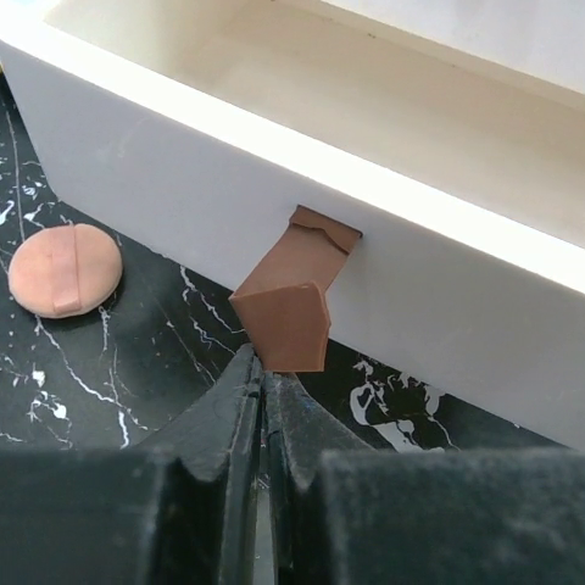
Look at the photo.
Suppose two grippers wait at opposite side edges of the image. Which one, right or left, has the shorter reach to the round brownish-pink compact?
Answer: left
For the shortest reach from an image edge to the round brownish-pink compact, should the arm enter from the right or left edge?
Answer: left
